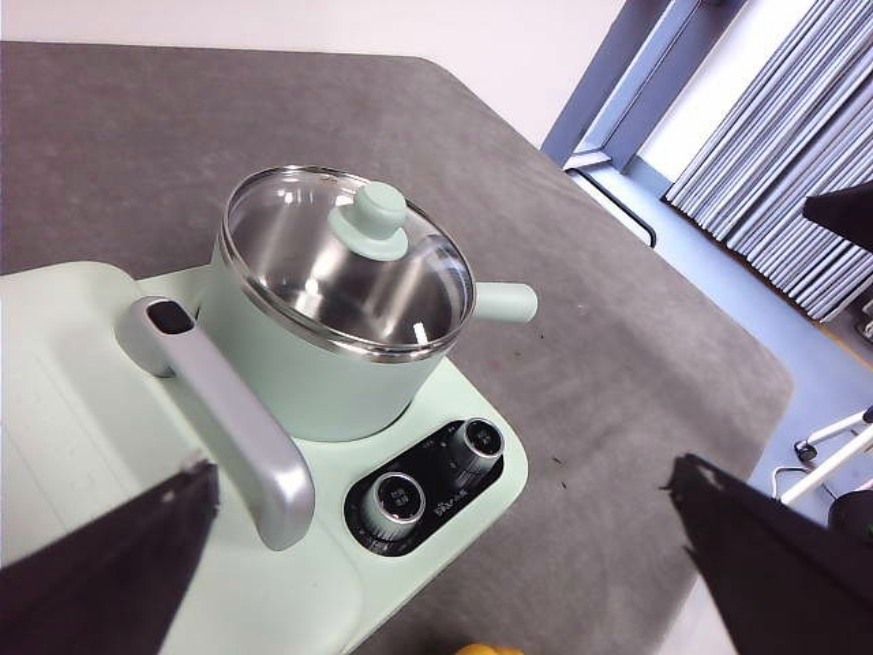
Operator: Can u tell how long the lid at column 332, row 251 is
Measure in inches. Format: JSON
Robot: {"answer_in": 6.0}
